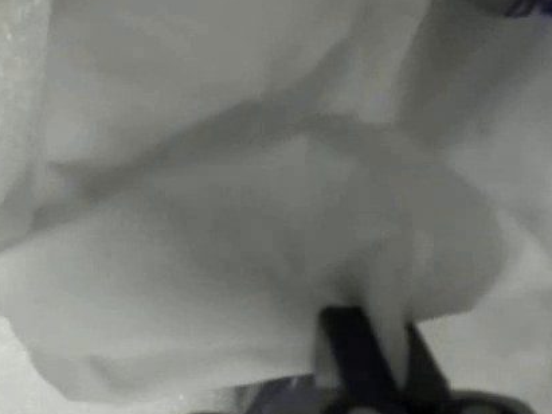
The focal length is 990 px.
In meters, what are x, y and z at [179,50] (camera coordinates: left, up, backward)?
(0.019, 0.030, -0.188)

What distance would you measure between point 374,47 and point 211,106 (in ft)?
0.108

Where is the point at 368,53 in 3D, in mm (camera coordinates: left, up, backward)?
(-17, 29, -192)

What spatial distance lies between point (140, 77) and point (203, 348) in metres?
0.053

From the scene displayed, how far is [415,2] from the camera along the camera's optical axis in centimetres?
19.5

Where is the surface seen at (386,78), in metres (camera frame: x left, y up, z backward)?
(-0.021, 0.024, -0.193)

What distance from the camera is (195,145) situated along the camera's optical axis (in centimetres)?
18.7

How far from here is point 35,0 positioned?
0.232m

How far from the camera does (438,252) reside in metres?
0.172

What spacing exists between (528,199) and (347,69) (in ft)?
0.137

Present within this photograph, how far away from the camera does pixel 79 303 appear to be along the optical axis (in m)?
0.185

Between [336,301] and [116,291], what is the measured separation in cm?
4.2

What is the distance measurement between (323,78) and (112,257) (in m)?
0.052

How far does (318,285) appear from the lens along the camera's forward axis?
0.173 meters

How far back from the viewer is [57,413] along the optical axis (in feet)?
0.873

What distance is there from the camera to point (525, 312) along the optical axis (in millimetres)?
181

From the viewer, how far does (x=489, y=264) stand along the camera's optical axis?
173 mm
